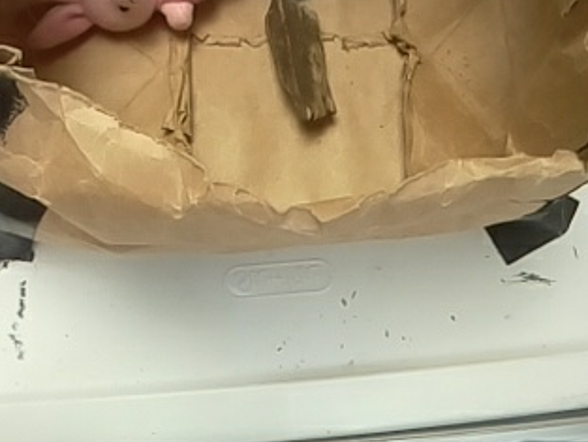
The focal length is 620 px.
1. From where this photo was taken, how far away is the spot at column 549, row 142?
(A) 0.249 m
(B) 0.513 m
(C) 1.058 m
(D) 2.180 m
(A)
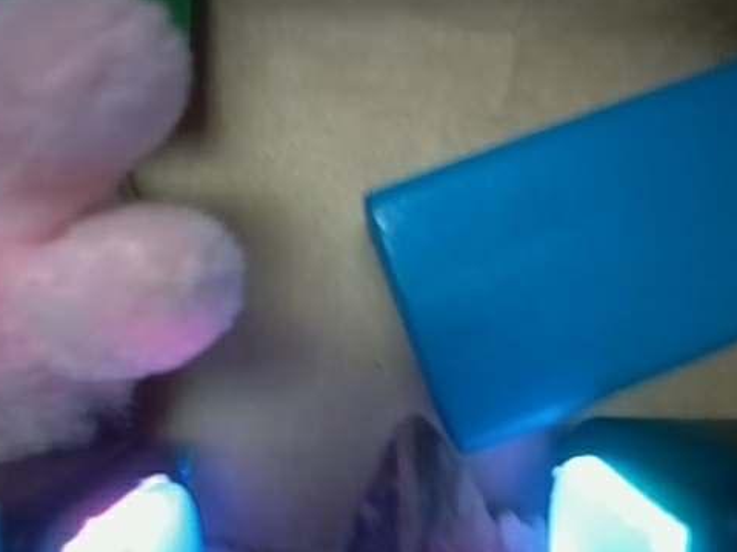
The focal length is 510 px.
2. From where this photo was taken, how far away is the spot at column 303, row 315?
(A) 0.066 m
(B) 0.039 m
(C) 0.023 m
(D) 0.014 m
(A)
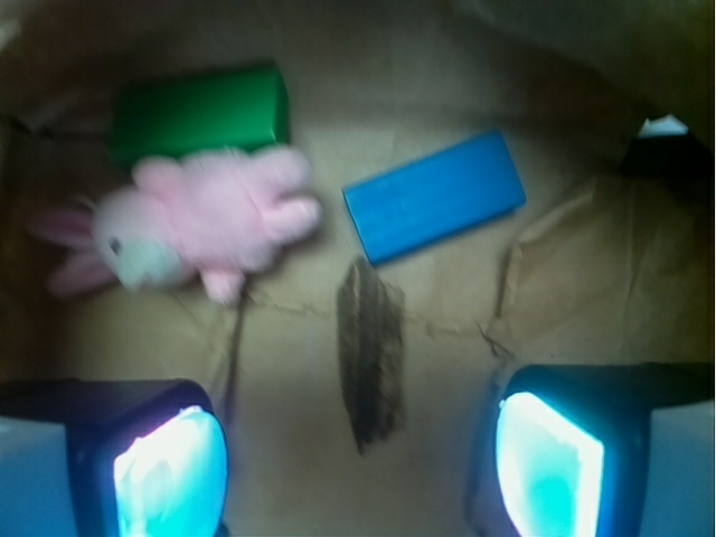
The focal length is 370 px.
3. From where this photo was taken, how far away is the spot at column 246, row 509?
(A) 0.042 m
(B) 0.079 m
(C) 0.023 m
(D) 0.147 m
(D)
